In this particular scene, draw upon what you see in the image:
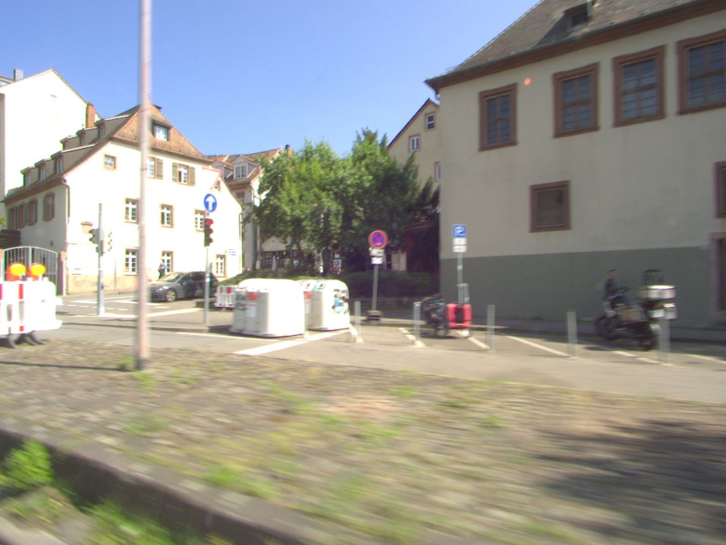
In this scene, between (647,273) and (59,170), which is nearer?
(647,273)

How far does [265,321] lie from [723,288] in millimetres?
13976

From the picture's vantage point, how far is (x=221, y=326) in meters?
13.3

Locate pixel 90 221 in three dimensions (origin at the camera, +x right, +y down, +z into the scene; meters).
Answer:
(-16.53, -2.98, 27.15)

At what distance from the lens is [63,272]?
2596cm

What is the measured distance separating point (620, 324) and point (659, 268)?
473cm

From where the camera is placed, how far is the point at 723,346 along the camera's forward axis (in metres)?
11.7

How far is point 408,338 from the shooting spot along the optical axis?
41.3 ft

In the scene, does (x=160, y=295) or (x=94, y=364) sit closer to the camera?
(x=94, y=364)

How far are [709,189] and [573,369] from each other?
991 centimetres

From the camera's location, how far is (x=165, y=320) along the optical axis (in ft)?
48.6

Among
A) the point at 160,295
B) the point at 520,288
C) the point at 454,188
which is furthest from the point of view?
the point at 160,295

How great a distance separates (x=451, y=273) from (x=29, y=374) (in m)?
15.7

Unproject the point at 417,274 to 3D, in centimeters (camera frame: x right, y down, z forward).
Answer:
(274, 10, 2242)

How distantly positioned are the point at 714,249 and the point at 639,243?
6.50ft

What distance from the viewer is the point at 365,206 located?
20291 mm

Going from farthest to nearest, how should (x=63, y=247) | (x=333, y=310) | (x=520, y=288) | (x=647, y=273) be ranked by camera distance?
(x=63, y=247) → (x=520, y=288) → (x=647, y=273) → (x=333, y=310)

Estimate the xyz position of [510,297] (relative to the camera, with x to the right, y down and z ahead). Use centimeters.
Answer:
(573, 94, 1743)

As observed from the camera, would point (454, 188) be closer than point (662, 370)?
No

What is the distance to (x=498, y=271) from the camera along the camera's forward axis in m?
17.8

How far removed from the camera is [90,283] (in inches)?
1065

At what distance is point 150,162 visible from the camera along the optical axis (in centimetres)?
541

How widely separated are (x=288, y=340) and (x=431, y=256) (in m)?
11.4
